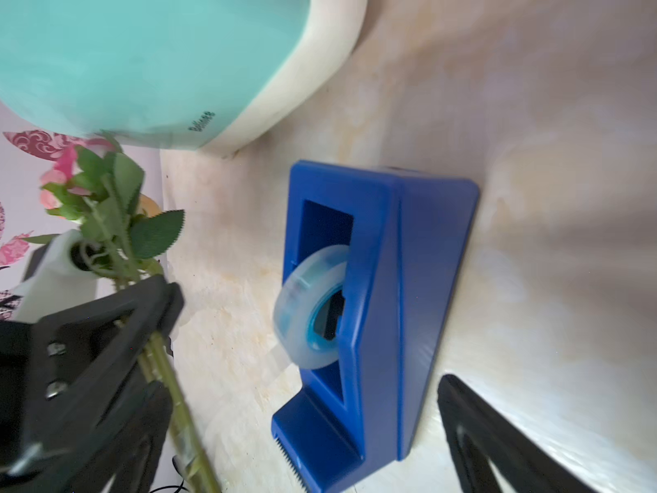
The depth of the spot at (19, 104) is 17.1 centimeters.
In camera coordinates, the serrated cutter @ (292, 455) has a depth of 13.6 centimeters.
The spot at (212, 269) lies at roughly 40.6 centimeters from the camera.
The vector from the spot at (212, 269) to the serrated cutter @ (292, 455) has a length of 31.9 centimeters.
The distance separating the spot at (19, 104) and the spot at (240, 151) is roughly 17.7 centimeters.
